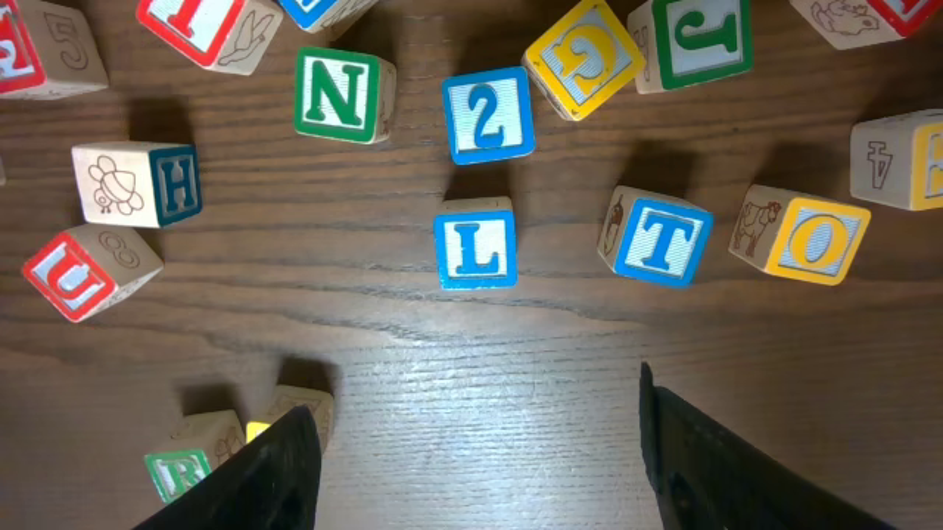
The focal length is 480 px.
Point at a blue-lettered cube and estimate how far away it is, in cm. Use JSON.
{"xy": [489, 117], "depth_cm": 16.6}
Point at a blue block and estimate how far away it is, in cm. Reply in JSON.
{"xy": [666, 236], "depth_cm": 17.5}
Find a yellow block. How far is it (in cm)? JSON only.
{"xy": [819, 221], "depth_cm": 17.0}
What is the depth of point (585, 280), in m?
0.21
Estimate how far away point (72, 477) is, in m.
0.26
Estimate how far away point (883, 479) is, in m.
0.24
